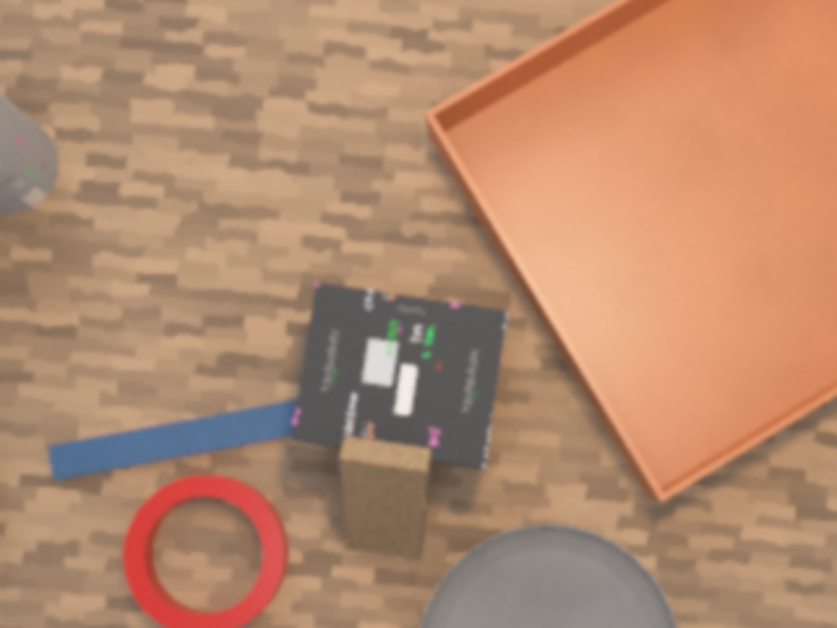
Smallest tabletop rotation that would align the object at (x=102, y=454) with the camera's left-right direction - 10 degrees
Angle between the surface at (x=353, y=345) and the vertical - 90 degrees
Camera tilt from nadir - 8 degrees
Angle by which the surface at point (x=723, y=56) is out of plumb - 90 degrees
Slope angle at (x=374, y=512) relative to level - 63 degrees
